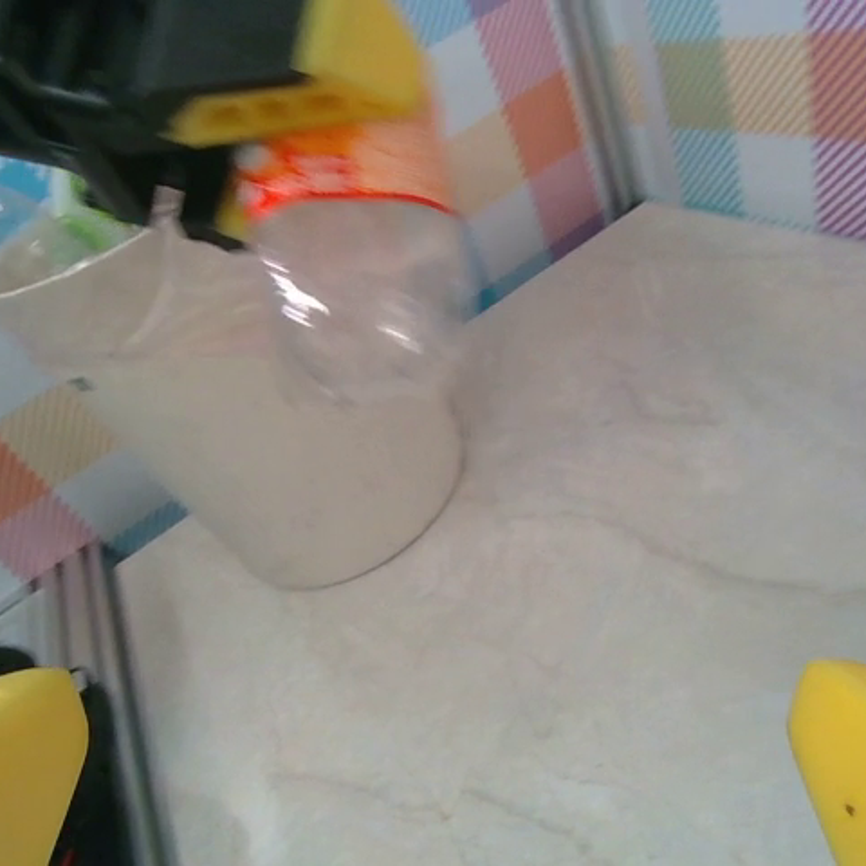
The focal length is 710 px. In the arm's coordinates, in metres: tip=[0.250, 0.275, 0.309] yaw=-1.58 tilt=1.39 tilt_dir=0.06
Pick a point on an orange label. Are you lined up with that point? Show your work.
Orange label: pixel (392, 157)
Where the gripper would land, going straight down: below the picture
Offset right in the picture ≈ 0.002 m
Offset up in the picture ≈ 0.139 m
Picture right, in the arm's axes = (cos(yaw), sin(yaw)) = (cos(-1.58), sin(-1.58)) = (-0.009, -1.000)
Picture up, in the arm's axes = (-sin(yaw), cos(yaw)) = (1.000, -0.009)
Move = offset right × picture right + offset up × picture up = 0.002 × (-0.009, -1.000) + 0.139 × (1.000, -0.009) = (0.139, -0.003) m
New position = tip + move = (0.250, 0.275) + (0.139, -0.003) = (0.389, 0.272) m
Distance to move = √(0.139² + (-0.003)²) = 0.139 m
Lined up (within 0.02 m)? 0.139 ≥ 0.02, so no
